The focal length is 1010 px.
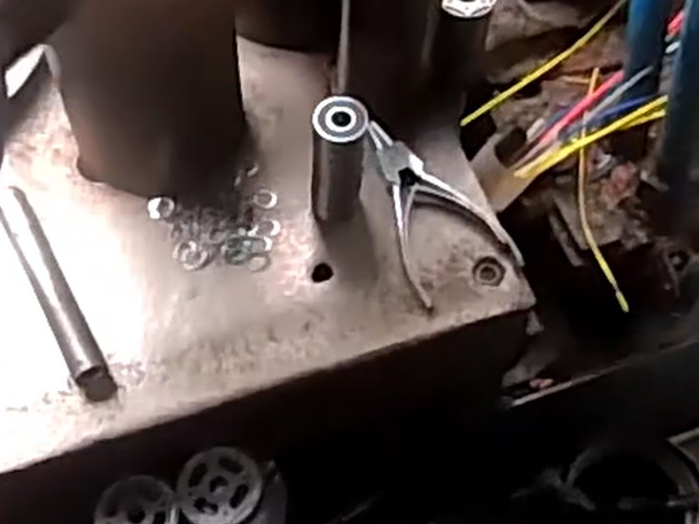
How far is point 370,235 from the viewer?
63.9 centimetres

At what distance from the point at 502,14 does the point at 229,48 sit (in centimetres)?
29.8

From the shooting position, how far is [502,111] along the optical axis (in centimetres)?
82.2

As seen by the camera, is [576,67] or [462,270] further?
[576,67]

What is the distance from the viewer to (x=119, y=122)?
0.602 m

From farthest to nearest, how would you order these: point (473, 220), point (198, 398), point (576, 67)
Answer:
point (576, 67), point (473, 220), point (198, 398)

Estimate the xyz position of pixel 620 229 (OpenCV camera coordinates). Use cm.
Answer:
(19.8, -2.3, 74.8)

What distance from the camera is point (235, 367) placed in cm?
59.2

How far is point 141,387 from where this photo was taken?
23.09 inches

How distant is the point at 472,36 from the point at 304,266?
18.8cm

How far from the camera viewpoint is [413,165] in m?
0.658

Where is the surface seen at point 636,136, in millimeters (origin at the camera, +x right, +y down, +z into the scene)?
(216, -95, 773)

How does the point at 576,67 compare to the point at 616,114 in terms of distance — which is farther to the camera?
the point at 576,67

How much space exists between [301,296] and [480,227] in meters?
0.121

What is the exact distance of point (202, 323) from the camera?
0.606 m

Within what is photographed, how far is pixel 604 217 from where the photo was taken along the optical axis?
0.750 m

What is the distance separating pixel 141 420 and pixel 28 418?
6.7 centimetres

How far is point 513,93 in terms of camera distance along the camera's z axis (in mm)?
835

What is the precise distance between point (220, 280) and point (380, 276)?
0.326 feet

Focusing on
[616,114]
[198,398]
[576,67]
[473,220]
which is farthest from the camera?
[576,67]

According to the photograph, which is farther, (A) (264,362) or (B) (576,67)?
(B) (576,67)

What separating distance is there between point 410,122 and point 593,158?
0.561ft

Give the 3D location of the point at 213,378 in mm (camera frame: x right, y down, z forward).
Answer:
(-80, 68, 588)
